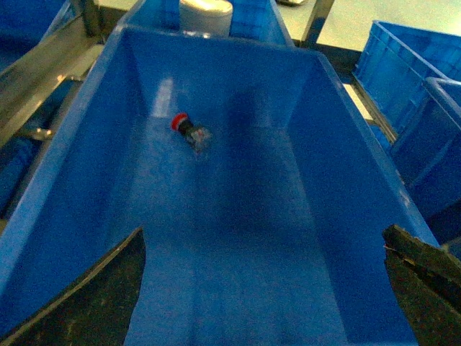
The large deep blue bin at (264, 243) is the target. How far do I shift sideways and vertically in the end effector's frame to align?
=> Right: 3.3 cm, down: 23.4 cm
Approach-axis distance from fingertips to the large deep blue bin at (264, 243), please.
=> About 24.9 cm
